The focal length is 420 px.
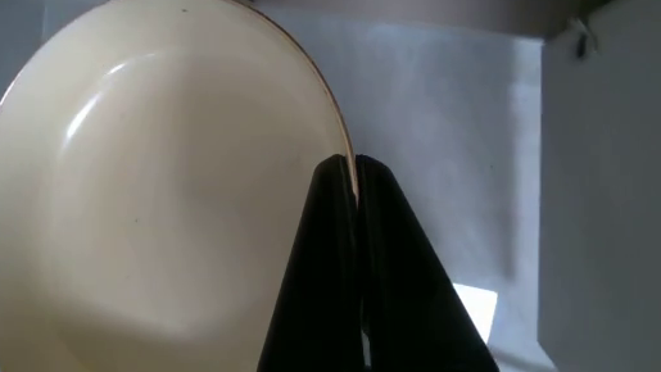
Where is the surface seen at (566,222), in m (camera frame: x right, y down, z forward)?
(0.265, 0.041, 0.478)

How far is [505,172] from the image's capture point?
66.8cm

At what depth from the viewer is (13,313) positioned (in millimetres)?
140

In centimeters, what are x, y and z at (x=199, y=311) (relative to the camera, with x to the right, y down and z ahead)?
(-4.7, 4.5, 15.2)

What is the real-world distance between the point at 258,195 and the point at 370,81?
1.876 feet

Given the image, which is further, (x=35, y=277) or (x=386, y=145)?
(x=386, y=145)

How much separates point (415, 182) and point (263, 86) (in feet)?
1.879

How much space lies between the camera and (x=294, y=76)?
14.0 cm

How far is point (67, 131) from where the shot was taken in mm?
156

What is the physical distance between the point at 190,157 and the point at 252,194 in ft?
0.091

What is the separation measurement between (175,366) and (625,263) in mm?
379

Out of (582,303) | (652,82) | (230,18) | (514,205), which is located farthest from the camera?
(514,205)

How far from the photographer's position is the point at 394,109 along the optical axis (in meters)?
0.686

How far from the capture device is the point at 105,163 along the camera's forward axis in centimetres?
15.7

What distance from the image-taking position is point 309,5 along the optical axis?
1.846ft

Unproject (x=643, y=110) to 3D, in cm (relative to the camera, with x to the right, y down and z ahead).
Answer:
(25.0, -6.0, 33.9)

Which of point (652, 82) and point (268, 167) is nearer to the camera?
point (268, 167)

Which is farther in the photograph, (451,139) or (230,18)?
(451,139)

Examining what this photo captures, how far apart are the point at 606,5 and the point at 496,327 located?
0.499m

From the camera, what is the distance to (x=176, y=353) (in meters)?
0.148

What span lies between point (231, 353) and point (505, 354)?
0.674 meters

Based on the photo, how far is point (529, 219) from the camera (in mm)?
668

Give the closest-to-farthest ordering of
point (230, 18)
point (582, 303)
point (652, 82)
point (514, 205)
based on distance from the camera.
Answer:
point (230, 18) < point (652, 82) < point (582, 303) < point (514, 205)
